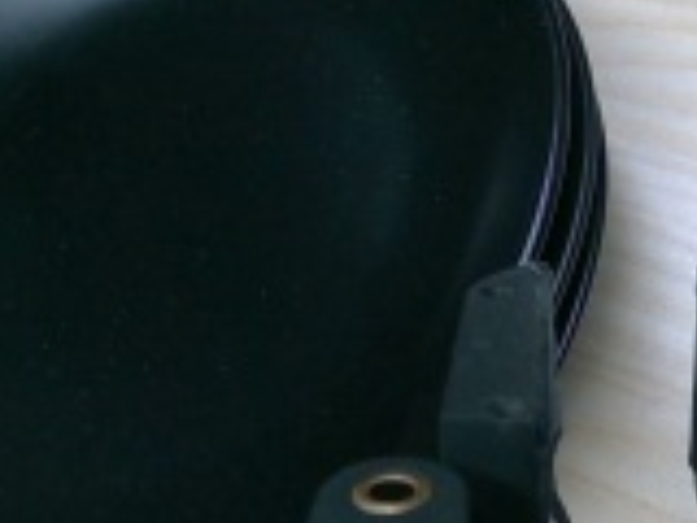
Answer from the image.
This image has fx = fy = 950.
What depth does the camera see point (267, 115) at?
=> Depth: 0.247 metres.
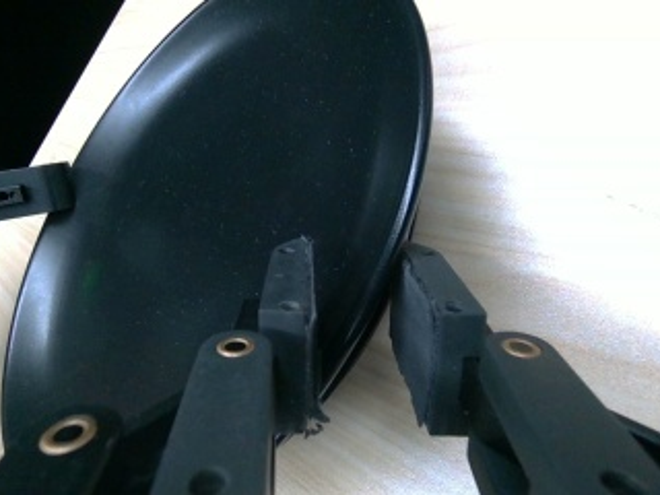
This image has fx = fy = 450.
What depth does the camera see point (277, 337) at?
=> Depth: 0.074 metres.
